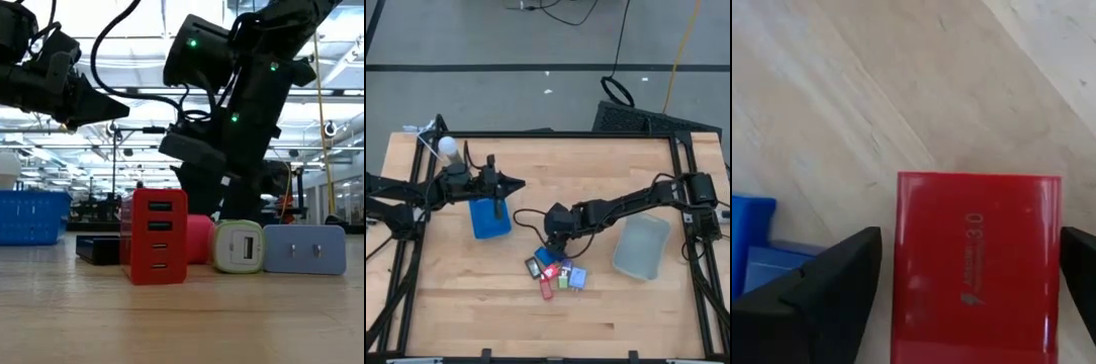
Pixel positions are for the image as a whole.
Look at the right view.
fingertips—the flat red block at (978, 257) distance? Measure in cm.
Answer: 2.3 cm.
